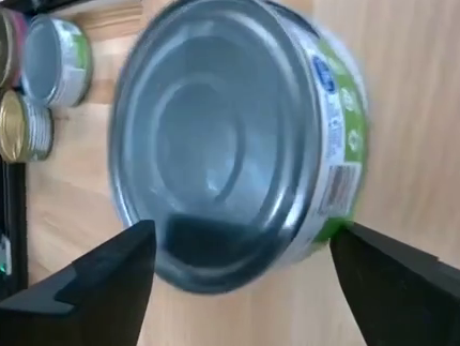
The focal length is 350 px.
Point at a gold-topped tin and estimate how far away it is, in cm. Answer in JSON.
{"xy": [24, 125], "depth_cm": 37.7}
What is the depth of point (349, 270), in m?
0.094
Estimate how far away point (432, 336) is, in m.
0.064
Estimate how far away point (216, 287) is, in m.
0.100
